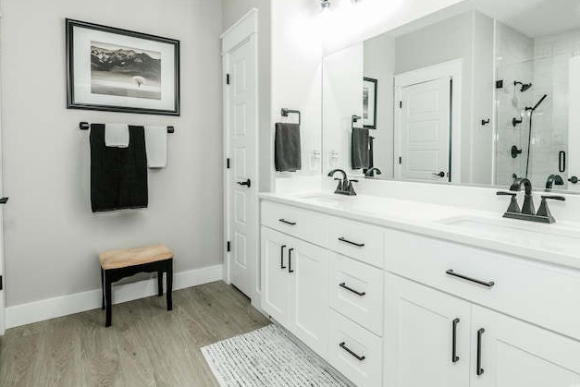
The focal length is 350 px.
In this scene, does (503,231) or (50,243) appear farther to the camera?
(50,243)

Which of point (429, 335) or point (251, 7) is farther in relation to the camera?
point (251, 7)

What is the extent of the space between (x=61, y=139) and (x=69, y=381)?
60.9 inches

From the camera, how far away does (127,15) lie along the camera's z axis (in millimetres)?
2614

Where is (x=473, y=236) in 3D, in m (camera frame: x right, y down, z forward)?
(0.59, 0.14, 1.12)

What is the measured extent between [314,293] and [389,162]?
938 mm

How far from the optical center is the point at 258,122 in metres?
2.55

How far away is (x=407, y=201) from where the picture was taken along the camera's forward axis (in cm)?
204

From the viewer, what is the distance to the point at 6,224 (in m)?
2.29

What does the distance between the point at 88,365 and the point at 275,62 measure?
7.03 ft

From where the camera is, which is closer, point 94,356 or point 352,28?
point 94,356

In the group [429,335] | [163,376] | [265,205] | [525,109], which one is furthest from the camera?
[265,205]

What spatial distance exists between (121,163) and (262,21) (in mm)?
1414

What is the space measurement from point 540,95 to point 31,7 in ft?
9.76

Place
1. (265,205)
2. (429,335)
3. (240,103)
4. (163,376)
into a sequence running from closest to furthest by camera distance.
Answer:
(429,335), (163,376), (265,205), (240,103)

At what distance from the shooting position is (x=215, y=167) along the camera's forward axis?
3075 mm

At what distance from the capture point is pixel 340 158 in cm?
255

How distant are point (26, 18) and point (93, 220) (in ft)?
4.57

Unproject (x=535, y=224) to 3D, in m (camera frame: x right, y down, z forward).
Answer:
(0.98, 0.13, 1.40)

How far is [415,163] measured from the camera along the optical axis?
2040 millimetres

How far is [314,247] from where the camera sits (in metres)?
1.85

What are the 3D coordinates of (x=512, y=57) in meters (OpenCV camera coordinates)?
(1.00, -0.62, 1.58)

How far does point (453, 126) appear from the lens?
1842 mm
